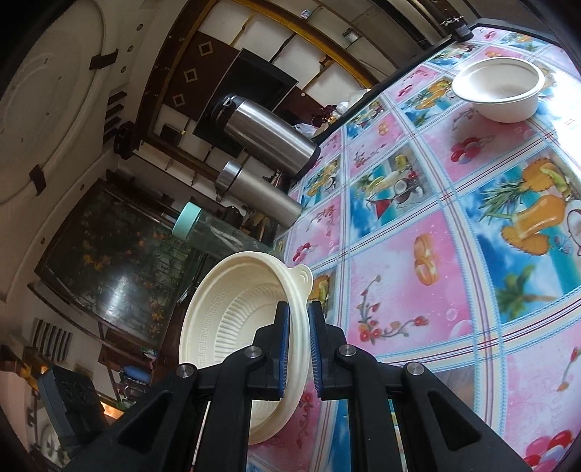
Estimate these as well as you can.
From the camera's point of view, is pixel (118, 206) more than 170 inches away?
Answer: No
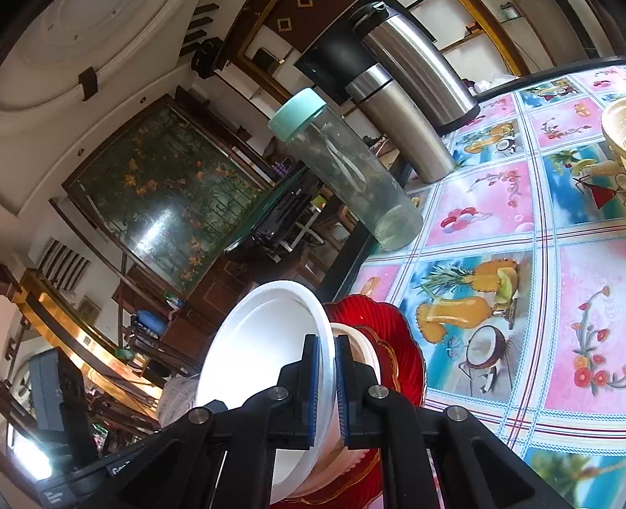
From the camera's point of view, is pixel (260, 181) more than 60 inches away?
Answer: Yes
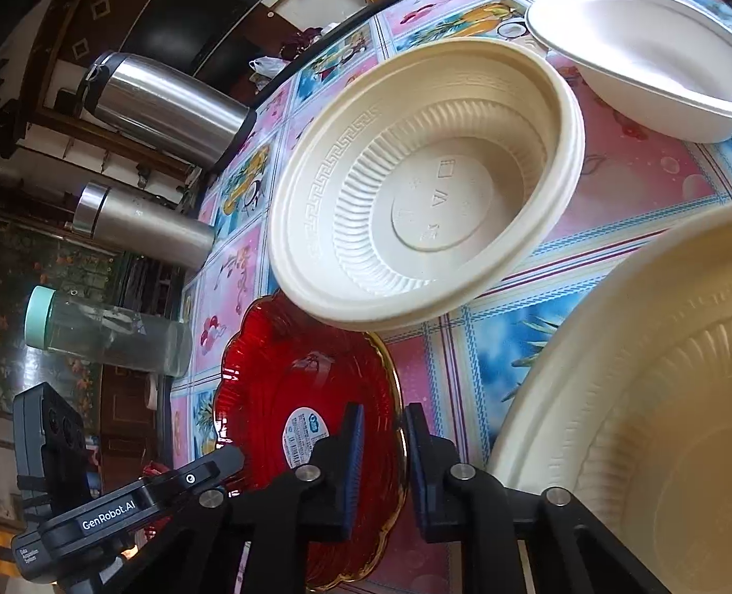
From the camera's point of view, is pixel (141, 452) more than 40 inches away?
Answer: Yes
